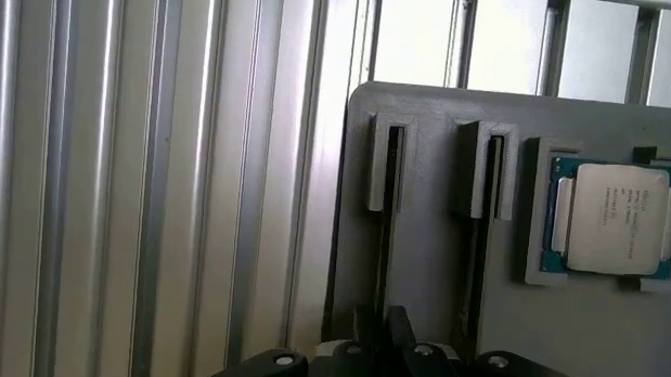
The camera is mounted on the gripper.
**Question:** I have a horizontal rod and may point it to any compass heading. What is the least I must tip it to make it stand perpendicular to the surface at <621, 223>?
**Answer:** approximately 89 deg

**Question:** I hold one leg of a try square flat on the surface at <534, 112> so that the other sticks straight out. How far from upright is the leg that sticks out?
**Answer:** approximately 5 deg

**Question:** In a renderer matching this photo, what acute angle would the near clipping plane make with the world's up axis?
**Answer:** approximately 88 deg

